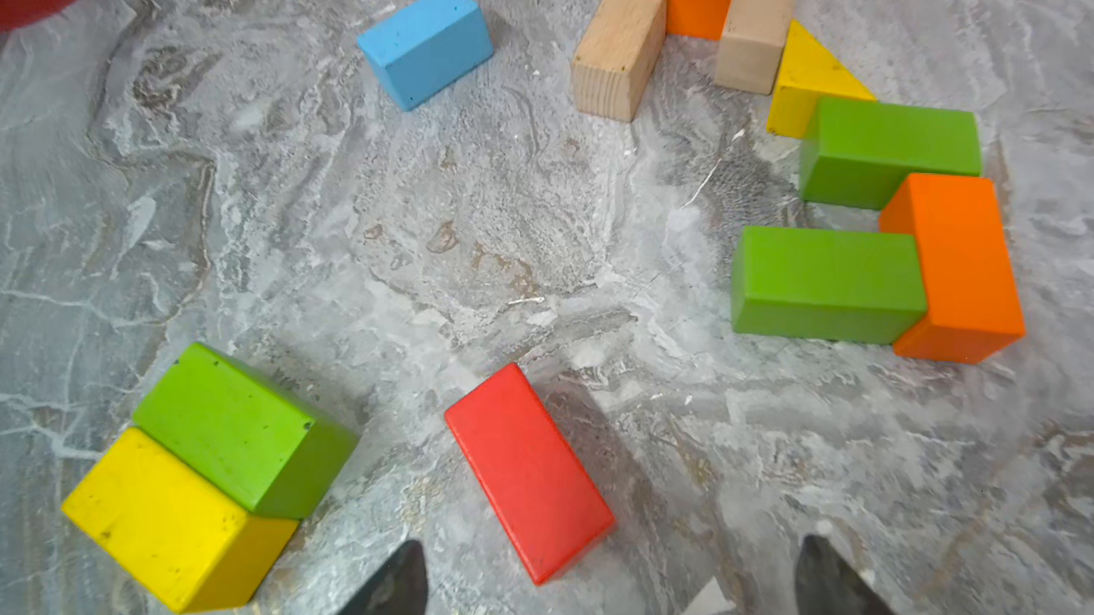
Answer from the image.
Prompt: How big is the red brick along its longest side? Use centimetres.
Response: 5.8 cm

Prompt: Would a ruler show the red brick as wider than 5 cm? True or false?
Response: False

Prompt: Compute the depth of the red brick in camera coordinates. Use centimetres.
Response: 15.3 cm

